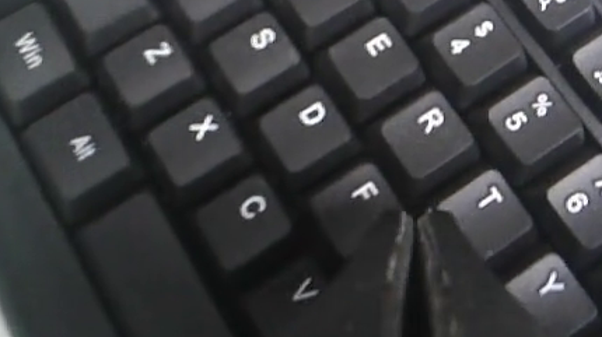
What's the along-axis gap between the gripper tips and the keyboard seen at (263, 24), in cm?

About 3.6 cm.

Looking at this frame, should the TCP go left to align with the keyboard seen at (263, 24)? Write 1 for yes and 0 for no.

1

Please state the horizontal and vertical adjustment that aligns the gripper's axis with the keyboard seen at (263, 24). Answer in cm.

Left: 3.0 cm, up: 4.0 cm.

